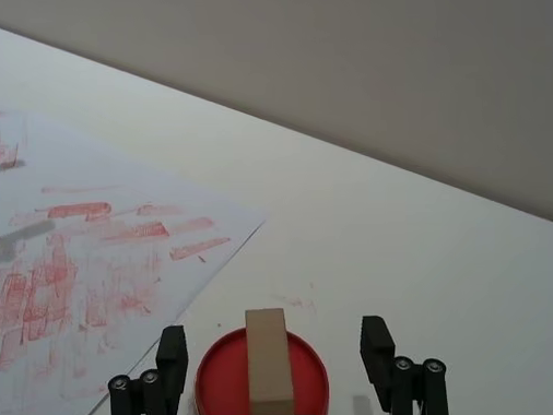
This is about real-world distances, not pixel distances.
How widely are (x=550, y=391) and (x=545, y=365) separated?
0.017 meters

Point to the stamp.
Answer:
[269, 365]

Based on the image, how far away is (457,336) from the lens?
24.5 centimetres

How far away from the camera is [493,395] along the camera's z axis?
217 mm

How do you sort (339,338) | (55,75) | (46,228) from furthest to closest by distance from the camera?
1. (55,75)
2. (46,228)
3. (339,338)

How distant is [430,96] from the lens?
364 mm

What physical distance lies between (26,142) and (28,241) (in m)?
0.121

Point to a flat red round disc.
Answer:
[214, 386]

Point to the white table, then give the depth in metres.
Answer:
(460,258), 0.295 metres

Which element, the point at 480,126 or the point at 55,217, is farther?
the point at 480,126

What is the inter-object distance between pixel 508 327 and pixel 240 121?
27.6cm

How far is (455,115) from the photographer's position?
1.192 ft

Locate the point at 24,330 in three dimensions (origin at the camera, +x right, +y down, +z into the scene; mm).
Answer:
(-131, 64, 216)

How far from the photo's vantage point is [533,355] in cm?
24.0

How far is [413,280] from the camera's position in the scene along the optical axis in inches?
10.83

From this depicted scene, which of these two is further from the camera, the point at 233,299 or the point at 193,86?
the point at 193,86

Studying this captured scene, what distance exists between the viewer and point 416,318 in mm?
252

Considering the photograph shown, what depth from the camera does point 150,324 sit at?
227 mm

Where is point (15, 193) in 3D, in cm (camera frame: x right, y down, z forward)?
(-18.4, -1.0, 29.6)

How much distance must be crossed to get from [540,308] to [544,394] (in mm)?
63
